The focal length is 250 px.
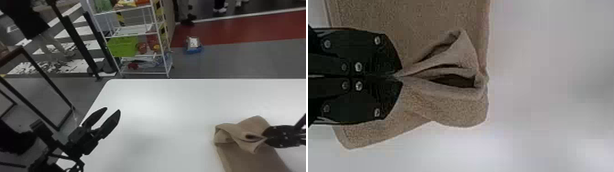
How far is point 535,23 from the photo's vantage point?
13.35 inches

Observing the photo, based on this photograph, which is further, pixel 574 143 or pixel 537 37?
pixel 574 143

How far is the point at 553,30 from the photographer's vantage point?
0.353 m

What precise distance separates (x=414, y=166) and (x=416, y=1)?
0.791 ft

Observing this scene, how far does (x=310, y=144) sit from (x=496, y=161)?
27.7 centimetres

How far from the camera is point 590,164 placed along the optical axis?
0.541 metres

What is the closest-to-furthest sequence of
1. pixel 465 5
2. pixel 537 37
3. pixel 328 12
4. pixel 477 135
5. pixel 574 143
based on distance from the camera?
pixel 328 12 < pixel 465 5 < pixel 537 37 < pixel 477 135 < pixel 574 143

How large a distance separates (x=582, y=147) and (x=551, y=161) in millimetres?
78

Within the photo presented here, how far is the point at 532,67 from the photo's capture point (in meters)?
0.371

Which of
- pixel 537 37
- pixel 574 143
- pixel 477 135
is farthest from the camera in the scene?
pixel 574 143

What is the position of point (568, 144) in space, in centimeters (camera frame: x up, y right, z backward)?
(-11.8, 21.5, -48.1)

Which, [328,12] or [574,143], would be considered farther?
[574,143]

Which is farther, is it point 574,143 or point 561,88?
point 574,143

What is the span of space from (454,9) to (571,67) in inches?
8.88

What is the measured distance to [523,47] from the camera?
35.0 centimetres

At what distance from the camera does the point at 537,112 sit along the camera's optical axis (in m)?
0.416

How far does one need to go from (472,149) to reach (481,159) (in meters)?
0.032

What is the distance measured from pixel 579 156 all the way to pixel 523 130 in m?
0.186

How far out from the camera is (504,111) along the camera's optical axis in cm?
39.1

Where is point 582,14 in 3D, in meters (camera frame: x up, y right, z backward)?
(0.111, 0.187, -0.358)

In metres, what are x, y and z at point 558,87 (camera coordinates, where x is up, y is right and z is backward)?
(-0.003, 0.167, -0.407)

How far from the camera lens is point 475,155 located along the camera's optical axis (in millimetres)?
413

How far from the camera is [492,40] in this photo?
0.330m
